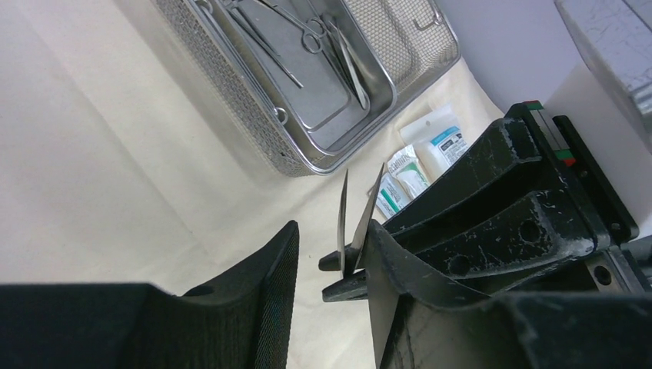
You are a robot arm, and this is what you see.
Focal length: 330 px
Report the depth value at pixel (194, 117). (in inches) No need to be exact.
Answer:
Estimated at 13 in.
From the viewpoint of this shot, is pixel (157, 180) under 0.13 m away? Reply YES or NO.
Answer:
NO
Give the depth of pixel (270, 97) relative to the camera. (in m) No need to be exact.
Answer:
I'd say 0.31 m.
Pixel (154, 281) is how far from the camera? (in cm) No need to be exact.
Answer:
Estimated at 28 cm.
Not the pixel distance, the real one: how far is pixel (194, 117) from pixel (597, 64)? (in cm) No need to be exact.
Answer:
approx 31 cm
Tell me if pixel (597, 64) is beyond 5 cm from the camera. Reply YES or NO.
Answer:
YES
